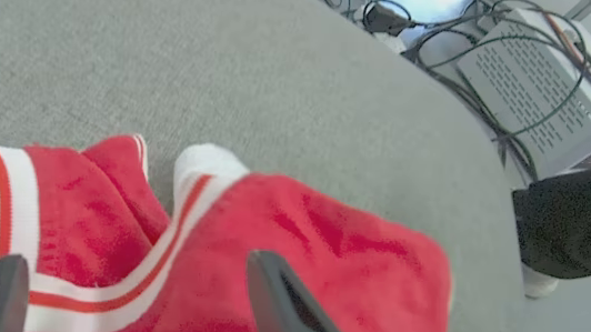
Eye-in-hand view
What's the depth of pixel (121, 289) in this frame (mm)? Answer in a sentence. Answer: Relative to the camera, pixel (121, 289) sits at a depth of 174 millimeters.
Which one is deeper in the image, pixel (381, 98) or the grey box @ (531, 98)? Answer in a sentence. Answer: Checking the grey box @ (531, 98) against pixel (381, 98), the farther from the camera turns out to be the grey box @ (531, 98).
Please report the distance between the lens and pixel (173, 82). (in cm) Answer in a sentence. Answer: Seen from the camera, pixel (173, 82) lies at a depth of 26.4 centimeters.
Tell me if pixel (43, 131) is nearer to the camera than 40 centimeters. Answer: yes
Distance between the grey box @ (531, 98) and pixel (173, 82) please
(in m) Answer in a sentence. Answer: distance from the grey box @ (531, 98) to pixel (173, 82) is roughly 0.913 meters
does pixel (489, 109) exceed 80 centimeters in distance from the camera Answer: yes
